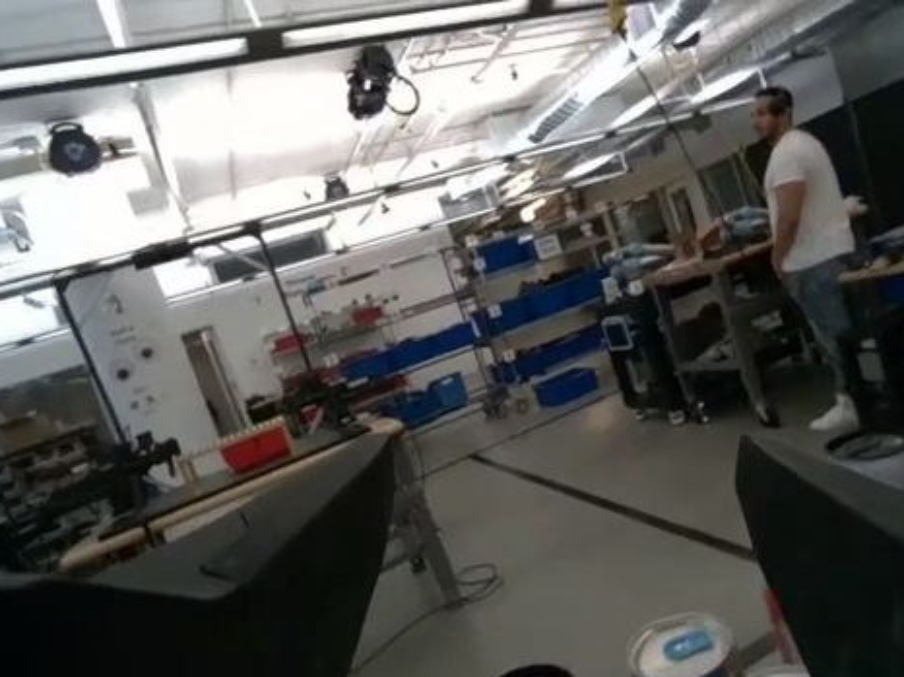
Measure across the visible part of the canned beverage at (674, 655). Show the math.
Actual span: about 5.1 cm
Edge pixels: (629, 655), (736, 655)
Span in pixels = 736 - 629 = 107 px
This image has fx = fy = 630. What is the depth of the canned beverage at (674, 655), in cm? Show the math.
Distance = focal length * actual span / span in pixels = 630 * 5.1 / 107 = 30.0 cm
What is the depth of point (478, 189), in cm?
508.4
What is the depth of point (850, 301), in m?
3.001
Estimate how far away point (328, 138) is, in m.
4.516
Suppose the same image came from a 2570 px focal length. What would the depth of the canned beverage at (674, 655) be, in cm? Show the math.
Distance = focal length * actual span / span in pixels = 2570 * 5.1 / 107 = 122.5 cm
